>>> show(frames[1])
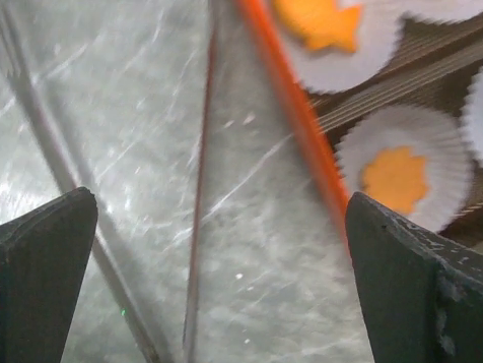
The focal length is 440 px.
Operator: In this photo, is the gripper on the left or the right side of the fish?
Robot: left
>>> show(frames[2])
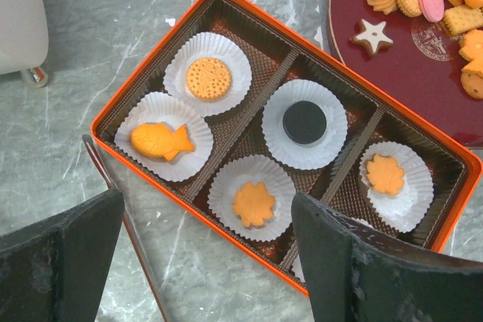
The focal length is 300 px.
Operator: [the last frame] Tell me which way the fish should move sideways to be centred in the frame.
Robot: right
